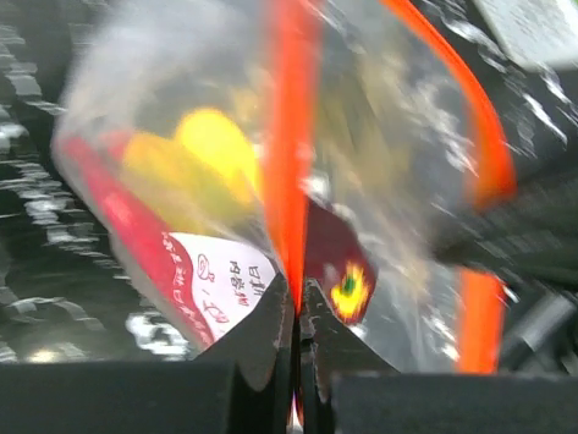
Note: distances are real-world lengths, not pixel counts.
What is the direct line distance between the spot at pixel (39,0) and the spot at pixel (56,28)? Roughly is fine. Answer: Around 2cm
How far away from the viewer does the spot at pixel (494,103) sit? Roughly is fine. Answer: Around 45cm
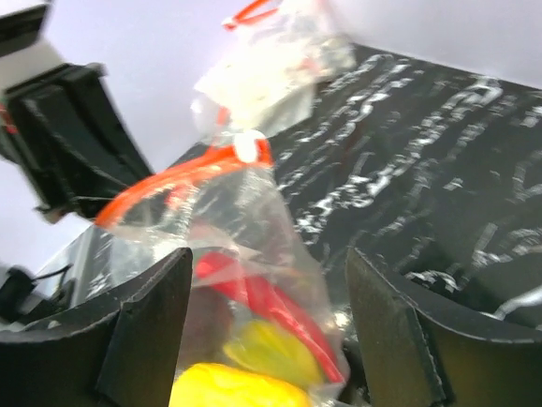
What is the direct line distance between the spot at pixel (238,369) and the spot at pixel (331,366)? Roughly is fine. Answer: Around 7cm
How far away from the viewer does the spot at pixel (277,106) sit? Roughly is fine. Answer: Around 68cm
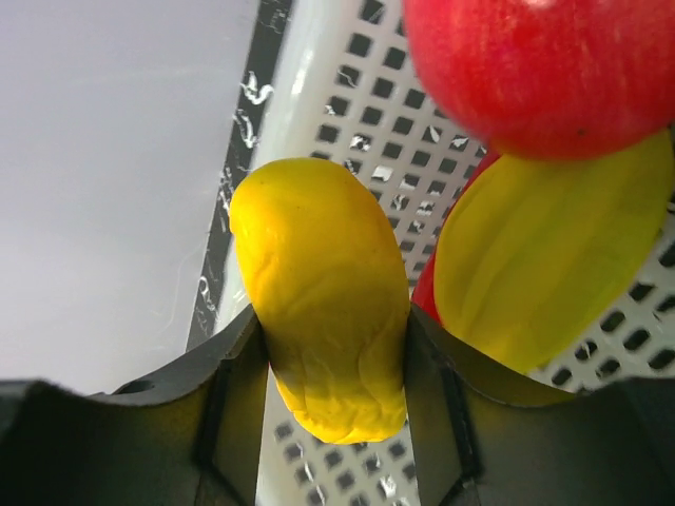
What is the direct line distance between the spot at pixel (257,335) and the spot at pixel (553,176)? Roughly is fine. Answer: Around 10cm
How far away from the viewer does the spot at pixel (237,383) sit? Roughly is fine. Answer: Around 9cm
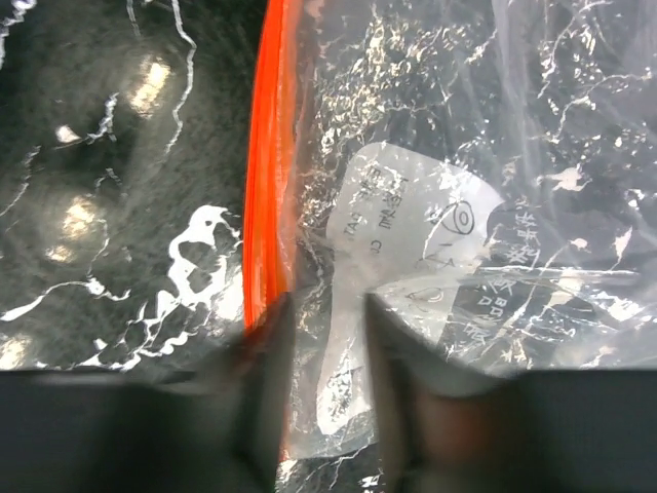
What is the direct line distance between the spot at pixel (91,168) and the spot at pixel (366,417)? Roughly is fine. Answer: Around 15cm
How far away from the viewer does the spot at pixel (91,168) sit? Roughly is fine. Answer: Around 14cm
